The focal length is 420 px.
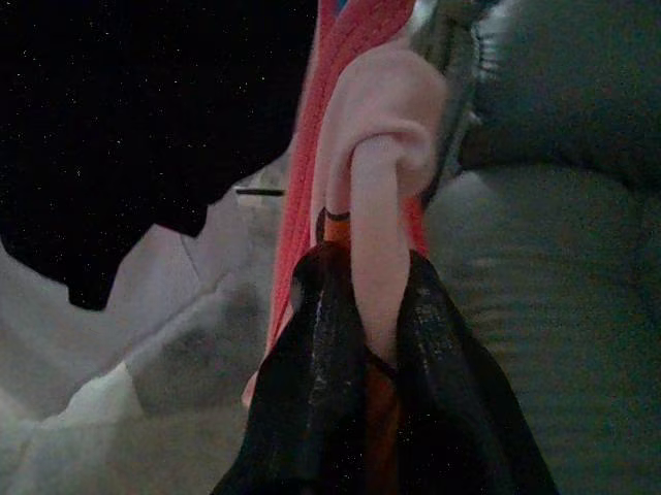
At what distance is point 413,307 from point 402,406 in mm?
15

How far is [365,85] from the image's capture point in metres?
0.087

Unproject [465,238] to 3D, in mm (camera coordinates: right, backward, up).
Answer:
(165, -511, 5)

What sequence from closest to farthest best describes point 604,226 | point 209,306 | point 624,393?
1. point 624,393
2. point 604,226
3. point 209,306

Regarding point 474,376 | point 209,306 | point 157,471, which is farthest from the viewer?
point 209,306

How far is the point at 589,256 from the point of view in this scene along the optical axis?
487 mm

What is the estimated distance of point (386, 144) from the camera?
0.074 meters

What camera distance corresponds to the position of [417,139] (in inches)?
3.01

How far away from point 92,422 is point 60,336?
0.633 feet

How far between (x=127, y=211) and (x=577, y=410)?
464 millimetres

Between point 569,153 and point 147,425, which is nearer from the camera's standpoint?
point 569,153

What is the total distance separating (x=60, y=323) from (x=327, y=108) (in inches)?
25.53

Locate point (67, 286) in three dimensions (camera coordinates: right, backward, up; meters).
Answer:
(-0.259, -0.412, -0.043)

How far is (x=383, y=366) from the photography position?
66 mm

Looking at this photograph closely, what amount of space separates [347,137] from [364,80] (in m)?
0.019

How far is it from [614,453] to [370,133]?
1.343 feet

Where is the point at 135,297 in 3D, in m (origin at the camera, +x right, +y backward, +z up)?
(-0.325, -0.698, -0.092)

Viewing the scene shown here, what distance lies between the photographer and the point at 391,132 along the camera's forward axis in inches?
2.97

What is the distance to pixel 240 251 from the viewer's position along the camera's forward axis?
35.42 inches

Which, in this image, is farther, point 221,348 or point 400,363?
point 221,348

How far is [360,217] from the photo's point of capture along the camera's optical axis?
71mm

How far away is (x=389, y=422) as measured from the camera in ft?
0.210
